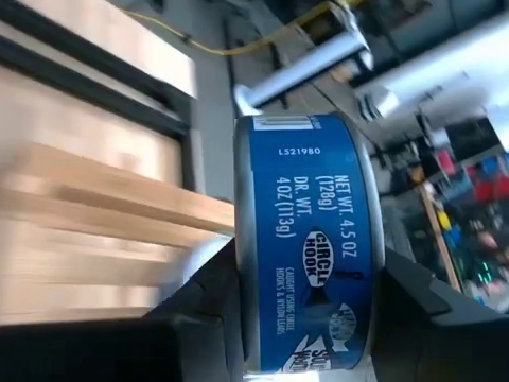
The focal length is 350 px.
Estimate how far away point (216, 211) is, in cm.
27.6
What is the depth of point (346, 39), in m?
2.19
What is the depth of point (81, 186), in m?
0.19
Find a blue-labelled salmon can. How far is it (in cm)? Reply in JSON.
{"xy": [309, 237], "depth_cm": 7.8}
